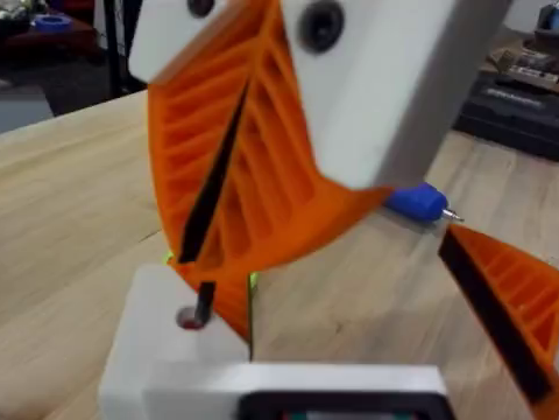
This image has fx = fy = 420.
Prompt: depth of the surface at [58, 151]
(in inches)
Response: Its depth is about 21.5 inches.

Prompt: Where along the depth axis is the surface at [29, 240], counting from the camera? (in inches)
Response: Its depth is about 15.7 inches.

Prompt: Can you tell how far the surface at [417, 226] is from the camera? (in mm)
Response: Roughly 512 millimetres from the viewpoint.

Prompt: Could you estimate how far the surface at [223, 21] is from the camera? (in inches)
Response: The surface at [223, 21] sits about 4.9 inches away.

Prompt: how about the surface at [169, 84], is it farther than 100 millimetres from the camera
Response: yes

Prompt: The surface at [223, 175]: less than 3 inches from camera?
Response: no

